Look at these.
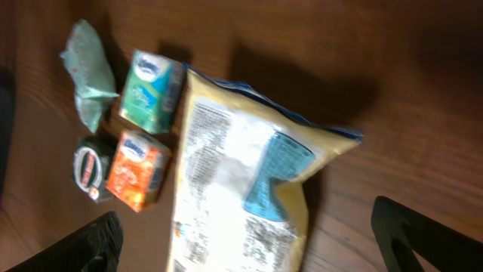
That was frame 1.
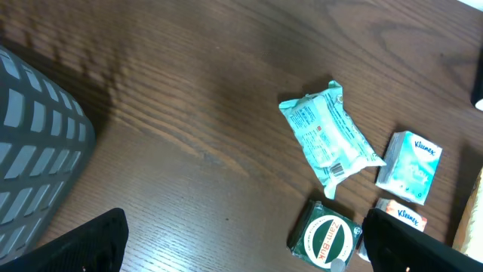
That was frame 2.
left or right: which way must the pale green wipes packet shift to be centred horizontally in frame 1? right
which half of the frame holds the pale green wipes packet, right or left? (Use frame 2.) right
